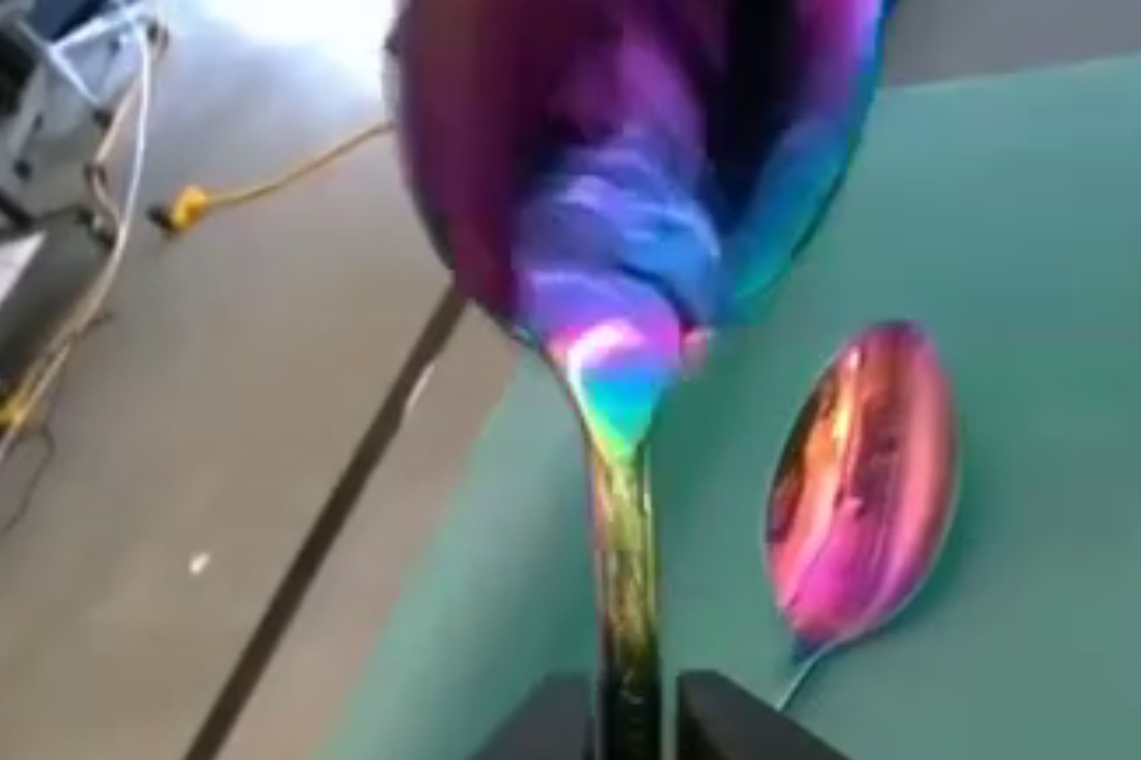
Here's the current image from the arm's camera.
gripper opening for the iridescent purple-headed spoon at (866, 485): 3.6 cm
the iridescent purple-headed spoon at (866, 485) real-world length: 6.6 cm
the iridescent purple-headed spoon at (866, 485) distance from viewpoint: 22.1 cm
